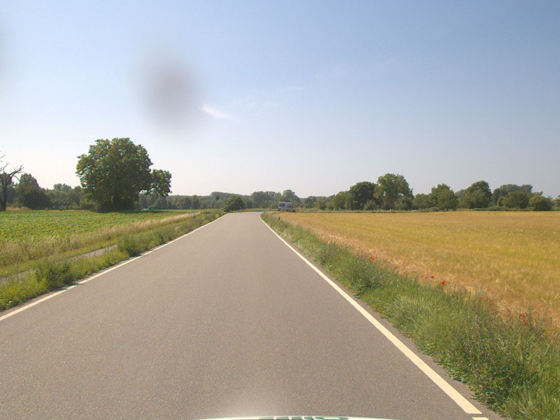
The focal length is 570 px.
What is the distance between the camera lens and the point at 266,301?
369 inches

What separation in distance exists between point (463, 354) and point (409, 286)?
4435 millimetres

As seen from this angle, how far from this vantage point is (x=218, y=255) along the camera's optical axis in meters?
18.8

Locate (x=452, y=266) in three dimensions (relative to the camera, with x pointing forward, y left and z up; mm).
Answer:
(16045, -4874, -1520)

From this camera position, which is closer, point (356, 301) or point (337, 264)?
point (356, 301)

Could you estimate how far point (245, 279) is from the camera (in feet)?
41.0

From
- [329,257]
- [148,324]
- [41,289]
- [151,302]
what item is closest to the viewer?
[148,324]

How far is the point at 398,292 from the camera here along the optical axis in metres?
8.56

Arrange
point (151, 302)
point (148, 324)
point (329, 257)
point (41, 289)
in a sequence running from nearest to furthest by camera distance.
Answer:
1. point (148, 324)
2. point (151, 302)
3. point (41, 289)
4. point (329, 257)

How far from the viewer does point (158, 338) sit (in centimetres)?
673

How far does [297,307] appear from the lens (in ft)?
29.0

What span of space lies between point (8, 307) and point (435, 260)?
1272 centimetres

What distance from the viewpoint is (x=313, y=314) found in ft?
27.3

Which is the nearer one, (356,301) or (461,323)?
(461,323)

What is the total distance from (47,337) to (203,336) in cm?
192

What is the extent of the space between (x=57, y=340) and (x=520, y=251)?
2210cm

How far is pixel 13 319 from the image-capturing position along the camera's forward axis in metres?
8.08

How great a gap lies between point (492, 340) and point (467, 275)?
928cm

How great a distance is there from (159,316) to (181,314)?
0.40m

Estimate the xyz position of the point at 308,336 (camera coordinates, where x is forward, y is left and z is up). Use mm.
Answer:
(6902, -346, -1465)

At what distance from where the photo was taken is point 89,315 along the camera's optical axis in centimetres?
825

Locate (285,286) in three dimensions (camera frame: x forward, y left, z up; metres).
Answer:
(11.28, -0.11, -1.45)

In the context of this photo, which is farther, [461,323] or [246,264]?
[246,264]
